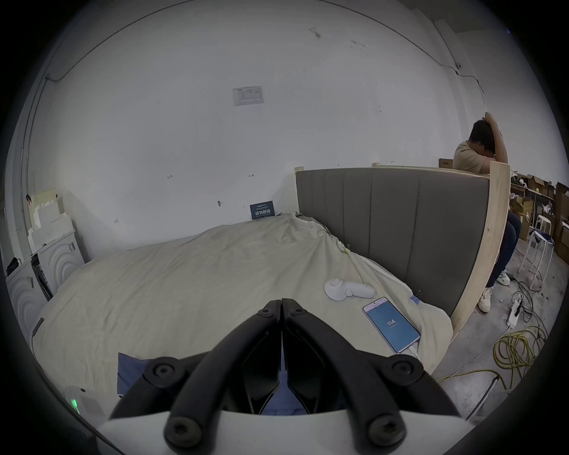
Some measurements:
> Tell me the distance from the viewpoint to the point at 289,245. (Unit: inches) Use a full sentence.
The camera sees the point at 289,245 at a depth of 28.4 in.
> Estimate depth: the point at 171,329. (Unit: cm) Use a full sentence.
Seen from the camera, the point at 171,329 lies at a depth of 34.0 cm.
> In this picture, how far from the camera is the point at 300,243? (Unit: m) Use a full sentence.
From where the picture was taken, the point at 300,243 is about 0.711 m away.
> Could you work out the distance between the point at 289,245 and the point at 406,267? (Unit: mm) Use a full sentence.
distance from the point at 289,245 to the point at 406,267 is roughly 472 mm
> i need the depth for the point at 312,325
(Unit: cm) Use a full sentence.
The camera is separated from the point at 312,325 by 7.2 cm.
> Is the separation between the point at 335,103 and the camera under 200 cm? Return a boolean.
true
